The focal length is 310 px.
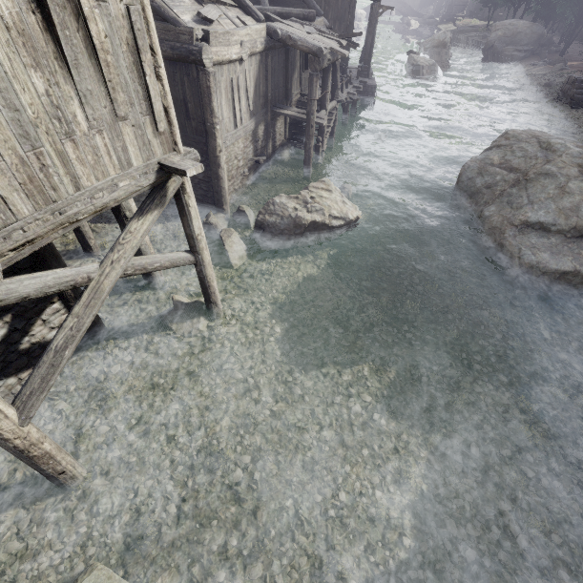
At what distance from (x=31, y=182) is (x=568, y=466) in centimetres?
1090

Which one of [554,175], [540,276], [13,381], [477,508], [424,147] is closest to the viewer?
[477,508]

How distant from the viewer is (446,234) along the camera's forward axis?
13.1m

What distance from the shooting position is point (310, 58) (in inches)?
500

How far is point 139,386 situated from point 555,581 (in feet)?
29.1

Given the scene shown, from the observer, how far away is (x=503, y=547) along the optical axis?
5.49m

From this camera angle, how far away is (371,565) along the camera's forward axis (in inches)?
208

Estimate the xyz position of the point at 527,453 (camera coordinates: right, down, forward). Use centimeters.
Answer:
(521, 359, 669)

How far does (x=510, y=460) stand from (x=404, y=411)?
234 centimetres

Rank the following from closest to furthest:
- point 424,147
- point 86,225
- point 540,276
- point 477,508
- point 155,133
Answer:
point 155,133 → point 477,508 → point 86,225 → point 540,276 → point 424,147

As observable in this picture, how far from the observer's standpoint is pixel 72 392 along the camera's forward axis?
7.01m

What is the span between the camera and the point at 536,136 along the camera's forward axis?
44.5 feet

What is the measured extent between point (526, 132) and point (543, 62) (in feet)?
119

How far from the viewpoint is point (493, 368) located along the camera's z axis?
327 inches

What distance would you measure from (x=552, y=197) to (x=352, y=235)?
7078mm

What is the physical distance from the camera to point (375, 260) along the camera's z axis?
1155 centimetres

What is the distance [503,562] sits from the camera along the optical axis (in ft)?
17.5

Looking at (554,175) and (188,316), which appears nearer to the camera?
(188,316)

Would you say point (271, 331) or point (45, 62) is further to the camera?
point (271, 331)

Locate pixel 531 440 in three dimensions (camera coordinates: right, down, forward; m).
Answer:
(5.47, 3.39, 6.89)

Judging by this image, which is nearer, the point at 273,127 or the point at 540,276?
the point at 540,276

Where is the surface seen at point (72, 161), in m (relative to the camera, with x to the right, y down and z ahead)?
(-2.97, -1.76, 4.19)

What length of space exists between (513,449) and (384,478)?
312 centimetres
